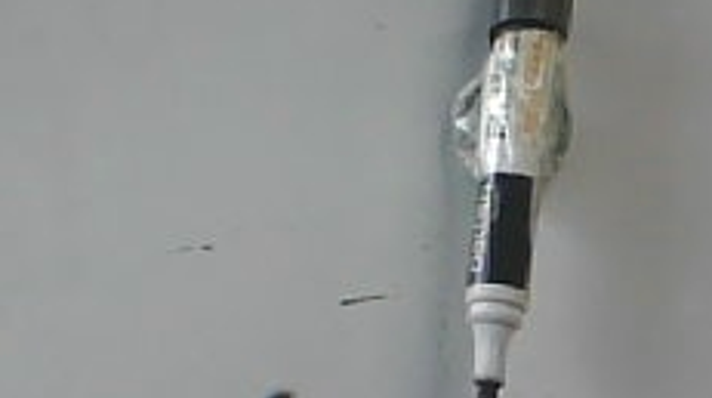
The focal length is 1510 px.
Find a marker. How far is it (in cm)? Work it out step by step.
Location: (510, 118)
Edge pixels: (471, 149), (563, 152)
Span in the image = sqrt((563 - 471)^2 + (152 - 149)^2) = 92 px
True span ≈ 2.4 cm
Distance from the camera = focal length * true span / span in the image = 1510 * 2.4 / 92 = 39.4 cm
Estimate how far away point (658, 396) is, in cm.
37.7
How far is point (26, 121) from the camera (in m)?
0.395
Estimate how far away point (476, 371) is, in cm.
35.7
